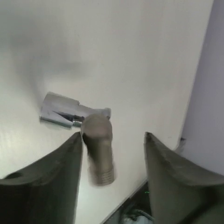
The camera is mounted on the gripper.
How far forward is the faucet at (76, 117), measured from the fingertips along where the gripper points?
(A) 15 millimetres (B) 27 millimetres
(B)
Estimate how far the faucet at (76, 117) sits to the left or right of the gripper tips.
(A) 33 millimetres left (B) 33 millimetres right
(A)
